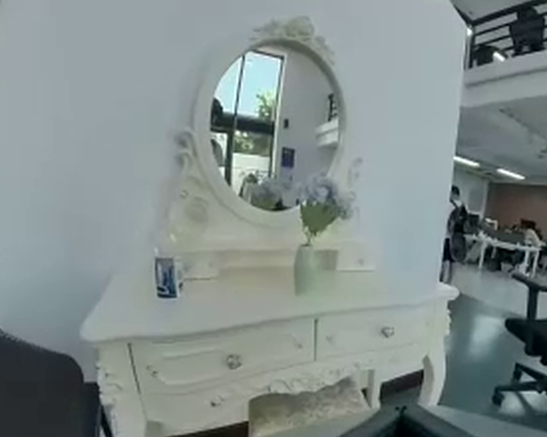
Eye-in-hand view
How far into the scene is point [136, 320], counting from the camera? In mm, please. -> 615 mm
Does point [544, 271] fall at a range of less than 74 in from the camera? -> no
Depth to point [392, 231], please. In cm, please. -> 120.6 cm
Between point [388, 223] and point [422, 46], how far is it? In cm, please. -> 82.8 cm
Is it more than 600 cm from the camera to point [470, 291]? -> no
